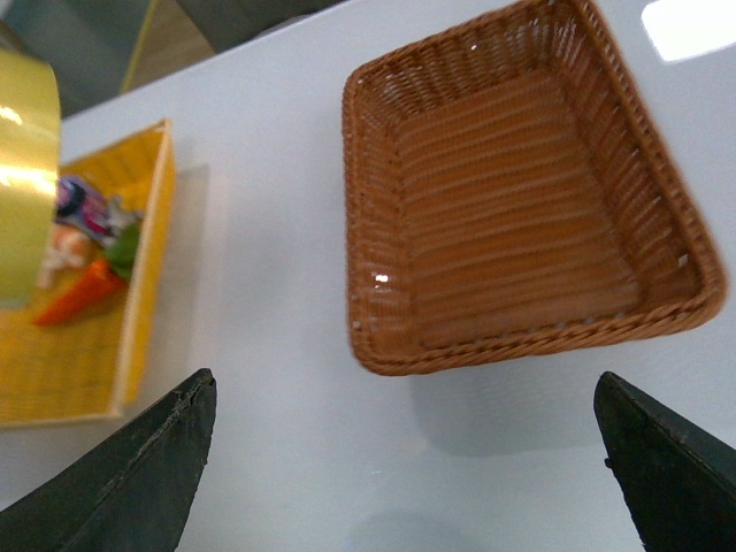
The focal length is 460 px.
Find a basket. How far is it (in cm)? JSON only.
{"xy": [524, 223], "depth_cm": 40.3}
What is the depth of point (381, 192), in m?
0.440
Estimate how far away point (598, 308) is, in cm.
34.7
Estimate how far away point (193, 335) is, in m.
0.496
